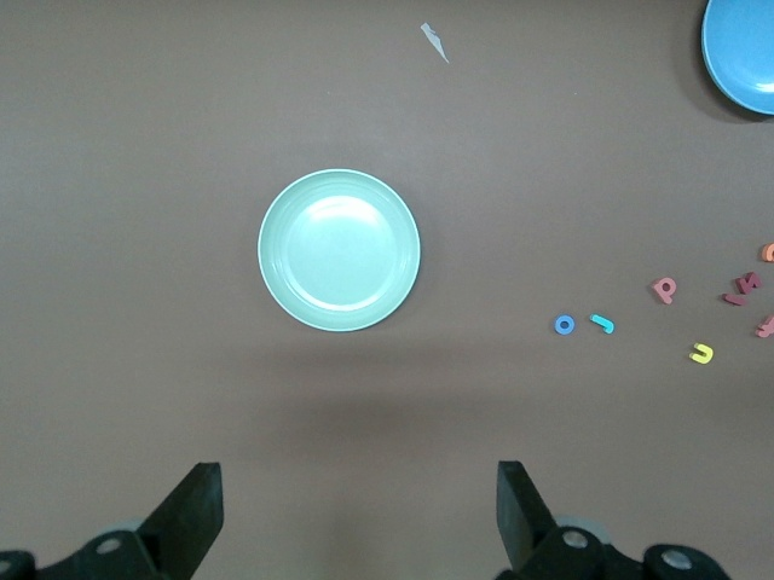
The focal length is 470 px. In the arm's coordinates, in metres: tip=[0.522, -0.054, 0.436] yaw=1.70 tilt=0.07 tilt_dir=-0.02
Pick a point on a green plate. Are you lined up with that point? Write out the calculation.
Green plate: at (339, 251)
Going straight down, the gripper lands at: (386, 292)
Offset right in the picture ~ -0.058 m
Offset up in the picture ~ 0.051 m
Picture right, in the arm's axes = (cos(yaw), sin(yaw)) = (cos(1.70), sin(1.70)) = (-0.129, 0.992)
Picture up, in the arm's axes = (-sin(yaw), cos(yaw)) = (-0.992, -0.129)
Move = offset right * picture right + offset up * picture up = -0.058 * (-0.129, 0.992) + 0.051 * (-0.992, -0.129) = (-0.043, -0.064) m
Goal = tip + move = (0.522, -0.054) + (-0.043, -0.064) = (0.479, -0.118) m
Distance to move = sqrt((-0.043)**2 + (-0.064)**2) = 0.077 m
Lined up (within 0.02 m)? 0.077 >= 0.02, so no
